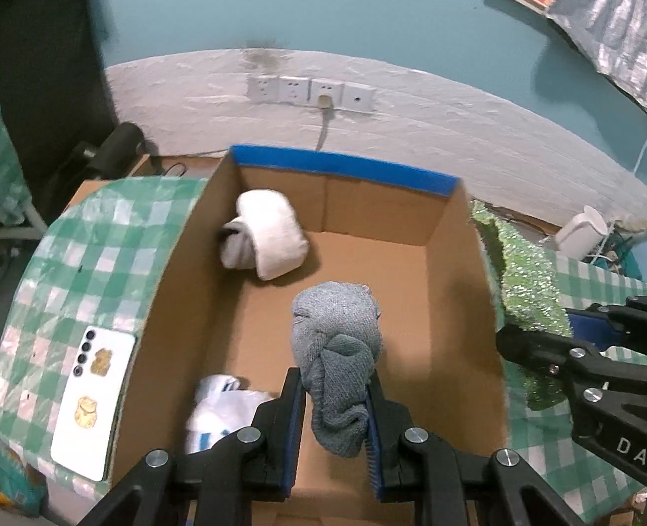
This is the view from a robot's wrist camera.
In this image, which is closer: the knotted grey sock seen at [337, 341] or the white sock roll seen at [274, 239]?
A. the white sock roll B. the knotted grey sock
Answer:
B.
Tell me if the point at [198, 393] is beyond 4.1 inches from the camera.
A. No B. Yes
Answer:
B.
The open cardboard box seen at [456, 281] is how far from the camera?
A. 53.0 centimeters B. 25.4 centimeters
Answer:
B.
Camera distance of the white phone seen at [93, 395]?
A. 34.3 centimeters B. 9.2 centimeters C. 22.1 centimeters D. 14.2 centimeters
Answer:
C.
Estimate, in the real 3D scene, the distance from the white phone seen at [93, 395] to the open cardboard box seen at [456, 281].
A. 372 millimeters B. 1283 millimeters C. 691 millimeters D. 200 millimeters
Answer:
A.
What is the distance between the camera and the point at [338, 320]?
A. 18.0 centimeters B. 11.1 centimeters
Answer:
B.
